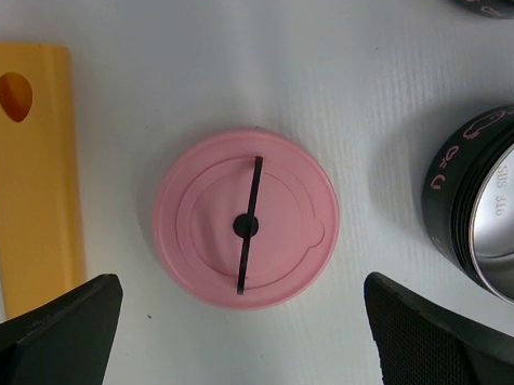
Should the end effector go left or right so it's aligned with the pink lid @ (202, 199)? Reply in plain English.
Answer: Relative to the gripper, the pink lid @ (202, 199) is on the left.
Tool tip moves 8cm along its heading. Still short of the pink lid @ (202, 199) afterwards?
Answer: yes
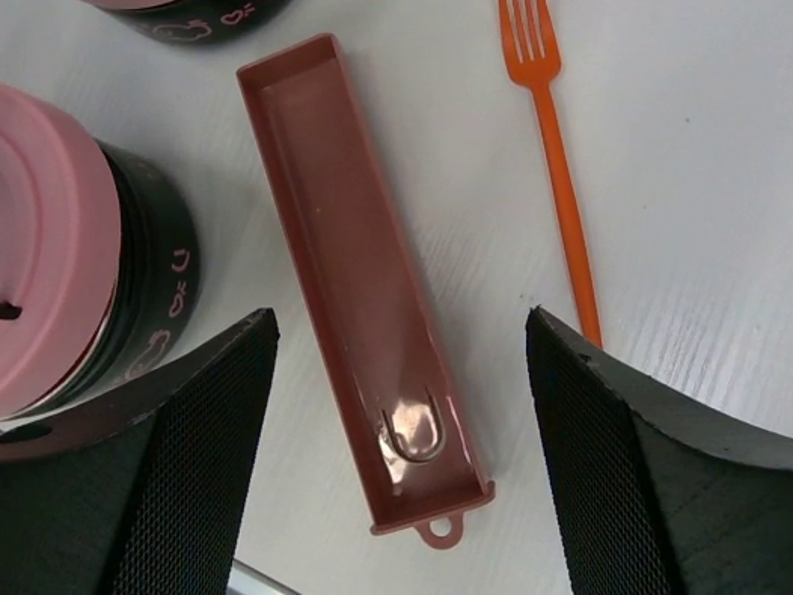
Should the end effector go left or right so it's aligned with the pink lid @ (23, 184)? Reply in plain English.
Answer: Relative to the gripper, the pink lid @ (23, 184) is on the left.
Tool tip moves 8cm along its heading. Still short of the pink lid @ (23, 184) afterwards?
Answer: no
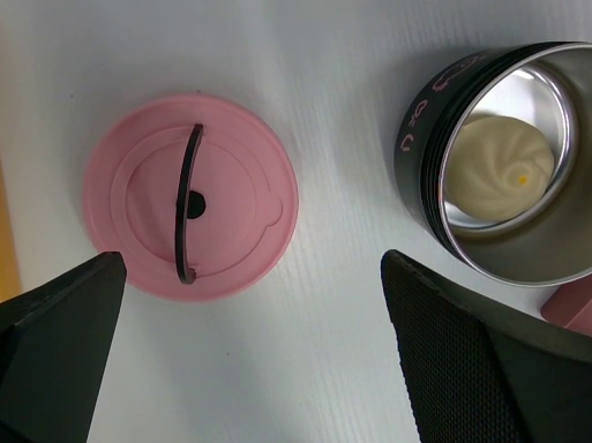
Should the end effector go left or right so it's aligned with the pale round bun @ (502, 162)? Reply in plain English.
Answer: Relative to the gripper, the pale round bun @ (502, 162) is on the right.
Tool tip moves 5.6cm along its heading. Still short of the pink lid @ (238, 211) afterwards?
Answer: yes
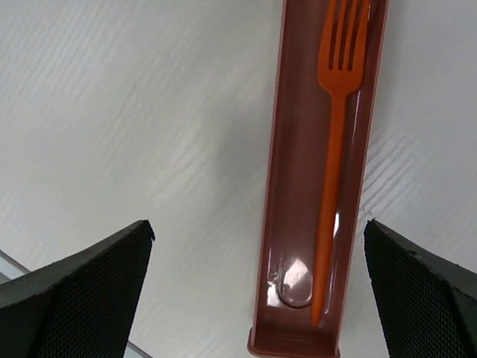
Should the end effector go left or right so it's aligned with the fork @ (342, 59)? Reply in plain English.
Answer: Relative to the gripper, the fork @ (342, 59) is on the right.
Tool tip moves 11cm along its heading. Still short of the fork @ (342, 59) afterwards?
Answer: no
